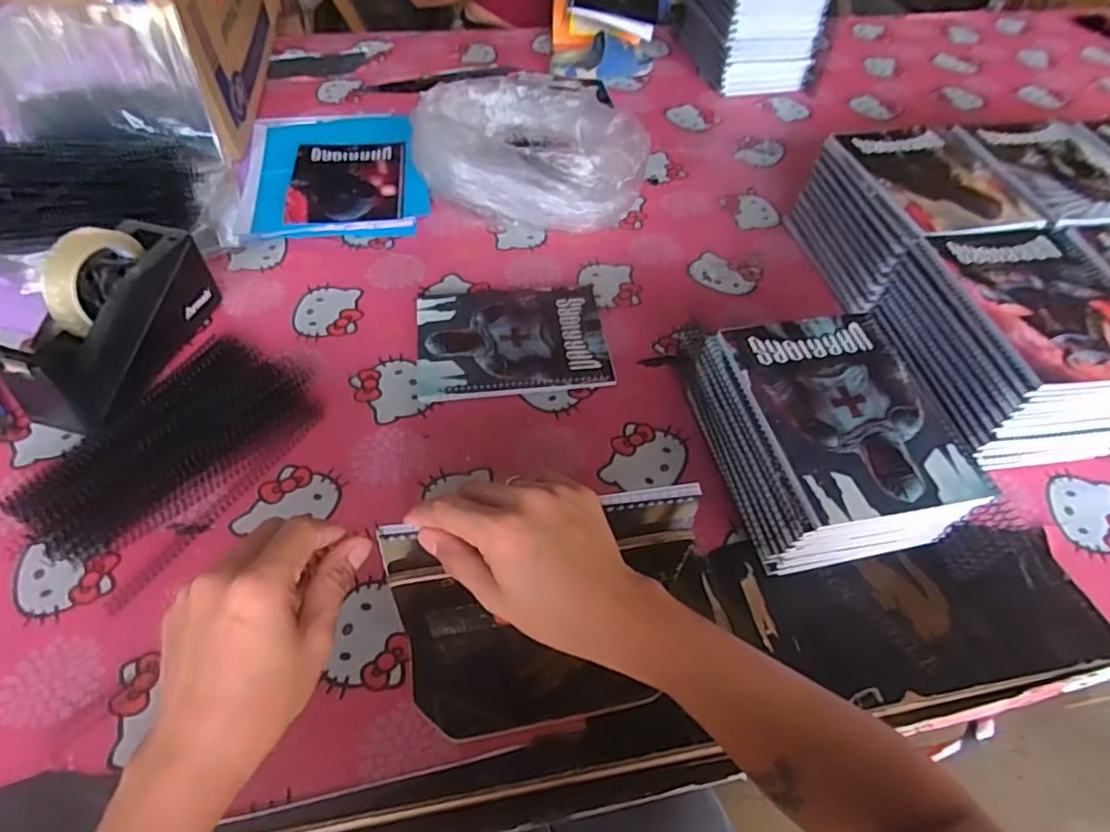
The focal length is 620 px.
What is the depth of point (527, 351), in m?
0.66
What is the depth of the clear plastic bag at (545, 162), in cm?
80.8
